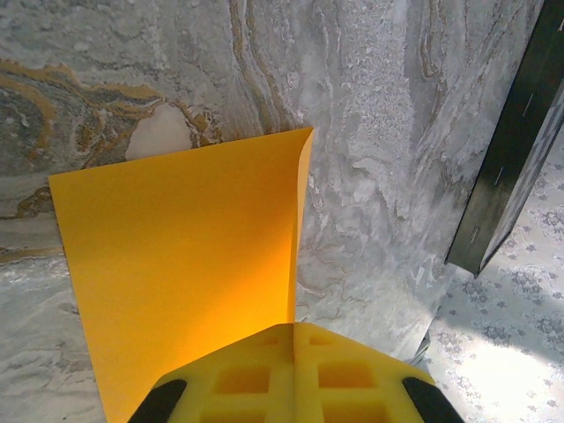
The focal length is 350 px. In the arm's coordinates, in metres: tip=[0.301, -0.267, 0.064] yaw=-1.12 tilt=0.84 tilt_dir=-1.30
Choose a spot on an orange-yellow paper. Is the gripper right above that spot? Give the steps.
Orange-yellow paper: pixel (181, 240)
Going straight down, the gripper lands at: (192, 265)
Offset right in the image ~ -0.002 m
Offset up in the image ~ 0.012 m
Image right, in the arm's axes = (cos(yaw), sin(yaw)) = (cos(-1.12), sin(-1.12)) = (0.436, -0.900)
Image up, in the arm's axes = (-sin(yaw), cos(yaw)) = (0.900, 0.436)
Move = offset right * image right + offset up * image up = -0.002 * (0.436, -0.900) + 0.012 * (0.900, 0.436) = (0.010, 0.007) m
Target = tip + move = (0.301, -0.267) + (0.010, 0.007) = (0.311, -0.260) m
Distance to move = sqrt(0.010**2 + 0.007**2) = 0.012 m
Lined up (within 0.02 m)? 0.012 < 0.02, so yes
